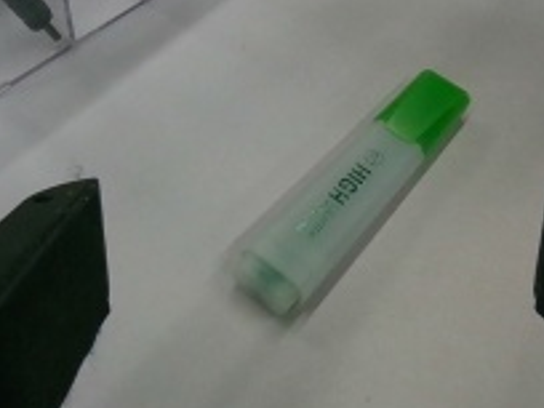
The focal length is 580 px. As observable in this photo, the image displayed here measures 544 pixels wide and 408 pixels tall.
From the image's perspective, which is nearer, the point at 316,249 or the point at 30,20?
the point at 316,249

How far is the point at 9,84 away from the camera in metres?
0.217

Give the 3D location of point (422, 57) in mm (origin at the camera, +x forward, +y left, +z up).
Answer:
(255, -68, 66)

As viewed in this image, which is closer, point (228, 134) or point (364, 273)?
point (364, 273)

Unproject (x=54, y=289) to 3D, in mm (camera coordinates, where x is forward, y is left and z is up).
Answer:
(78, 29, -11)

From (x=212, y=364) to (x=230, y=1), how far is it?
165 millimetres

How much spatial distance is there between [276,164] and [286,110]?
27 mm

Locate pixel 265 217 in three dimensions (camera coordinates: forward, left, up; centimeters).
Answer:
(20.0, 0.2, -0.4)

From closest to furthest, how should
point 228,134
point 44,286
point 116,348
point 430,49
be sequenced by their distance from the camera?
point 44,286, point 116,348, point 228,134, point 430,49

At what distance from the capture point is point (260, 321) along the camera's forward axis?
180 millimetres

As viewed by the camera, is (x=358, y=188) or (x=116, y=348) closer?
(x=116, y=348)

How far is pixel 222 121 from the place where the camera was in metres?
0.221

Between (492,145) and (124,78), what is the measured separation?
150mm

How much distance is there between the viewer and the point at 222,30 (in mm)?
249

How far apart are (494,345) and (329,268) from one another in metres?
0.058

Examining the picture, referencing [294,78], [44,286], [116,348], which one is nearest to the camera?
[44,286]

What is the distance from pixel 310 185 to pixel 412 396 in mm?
72

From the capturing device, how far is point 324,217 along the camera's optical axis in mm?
186

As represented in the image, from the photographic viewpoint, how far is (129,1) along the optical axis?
24.2 cm

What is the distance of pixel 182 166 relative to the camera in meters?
0.208

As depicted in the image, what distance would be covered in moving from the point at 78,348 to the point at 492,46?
24.2 centimetres

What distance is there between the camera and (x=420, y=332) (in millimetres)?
184

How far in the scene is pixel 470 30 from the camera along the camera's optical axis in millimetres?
271
